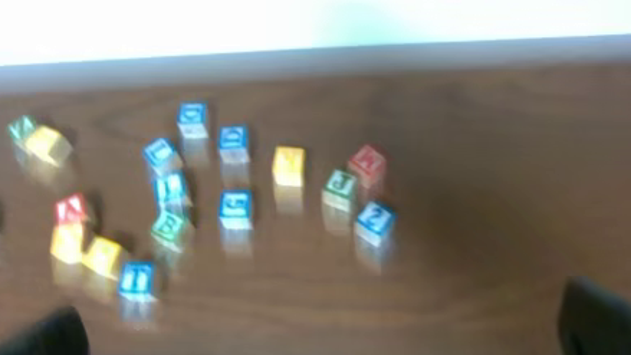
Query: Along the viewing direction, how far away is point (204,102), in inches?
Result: around 22.5 inches
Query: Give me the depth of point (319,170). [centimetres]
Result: around 51.9 centimetres
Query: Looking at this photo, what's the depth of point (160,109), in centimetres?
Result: around 57.0 centimetres
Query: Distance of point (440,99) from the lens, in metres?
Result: around 0.559 metres
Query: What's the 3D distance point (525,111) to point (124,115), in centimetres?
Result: around 48.2 centimetres
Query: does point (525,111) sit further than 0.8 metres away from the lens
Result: no
